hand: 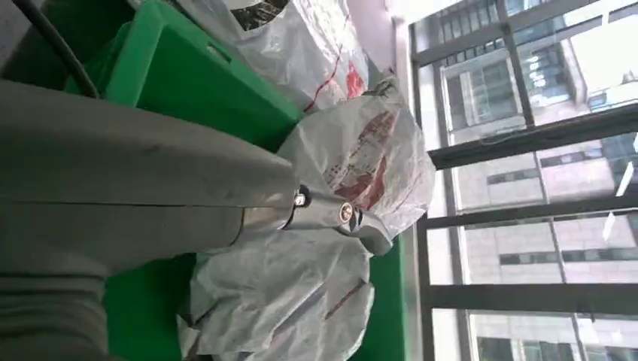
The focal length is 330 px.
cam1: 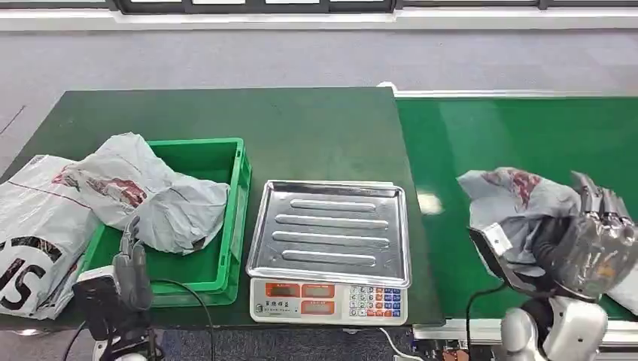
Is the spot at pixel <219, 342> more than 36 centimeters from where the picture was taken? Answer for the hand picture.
no
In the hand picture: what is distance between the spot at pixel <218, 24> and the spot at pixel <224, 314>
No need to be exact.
25 centimeters
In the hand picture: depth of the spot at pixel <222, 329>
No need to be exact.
19 centimeters
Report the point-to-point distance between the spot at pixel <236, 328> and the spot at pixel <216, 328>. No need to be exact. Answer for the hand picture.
1 centimeter
